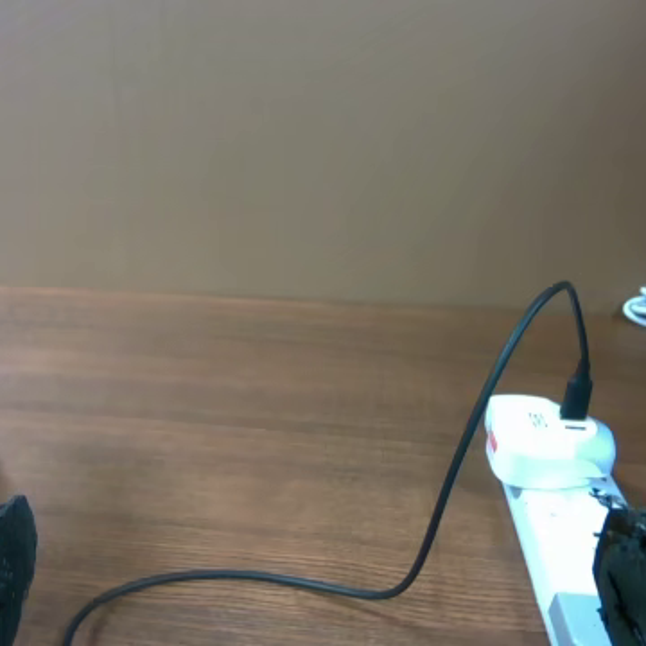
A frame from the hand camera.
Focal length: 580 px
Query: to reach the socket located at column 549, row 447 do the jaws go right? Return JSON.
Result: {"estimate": true}
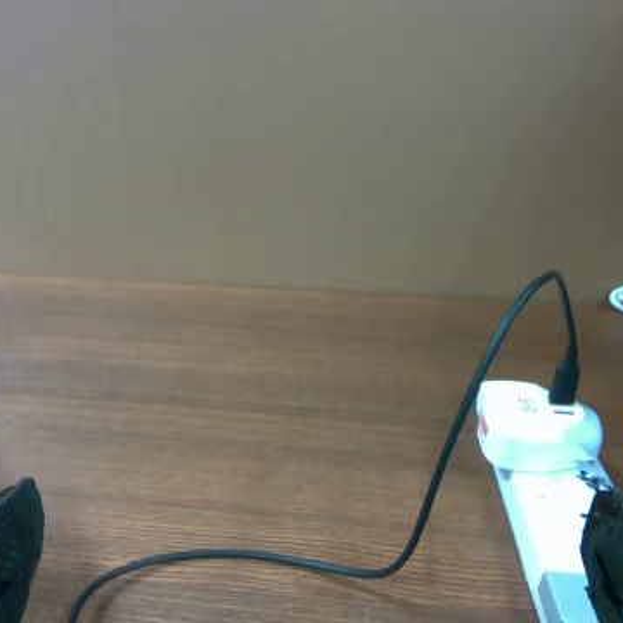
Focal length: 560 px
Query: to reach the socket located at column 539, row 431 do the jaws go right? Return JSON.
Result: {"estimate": true}
